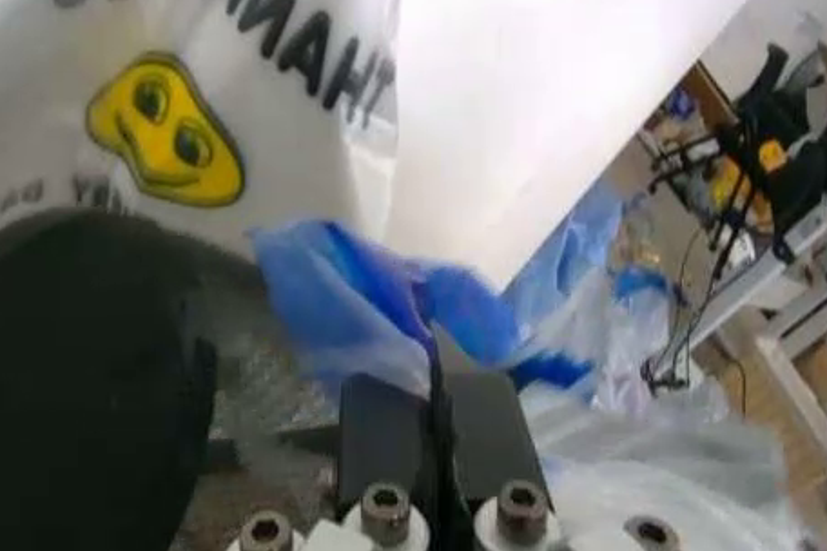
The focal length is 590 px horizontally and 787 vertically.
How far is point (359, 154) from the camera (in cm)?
35.1
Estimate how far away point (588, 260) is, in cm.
108.0
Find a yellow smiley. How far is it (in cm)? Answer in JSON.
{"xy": [153, 116], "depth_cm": 33.0}
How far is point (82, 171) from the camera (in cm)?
33.0
